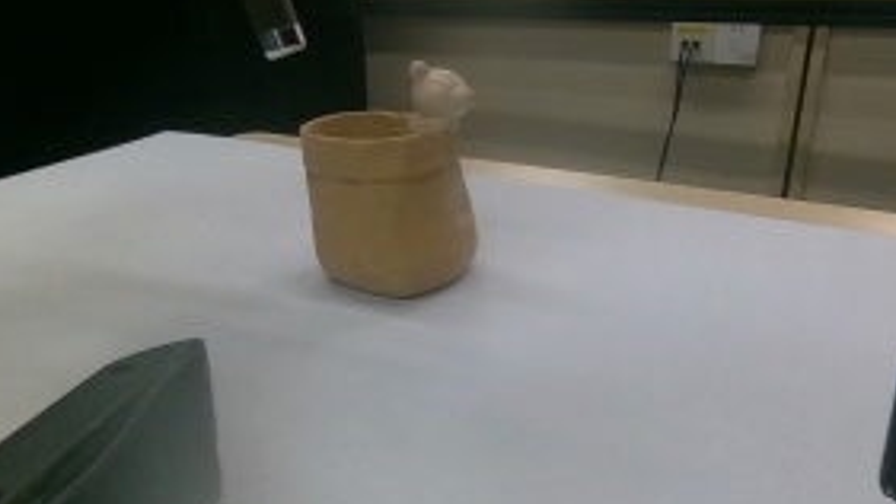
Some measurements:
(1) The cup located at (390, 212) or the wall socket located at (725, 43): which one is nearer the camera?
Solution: The cup.
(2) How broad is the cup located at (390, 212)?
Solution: 7.5 centimeters.
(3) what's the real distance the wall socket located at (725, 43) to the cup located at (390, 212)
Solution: 124.6 centimeters.
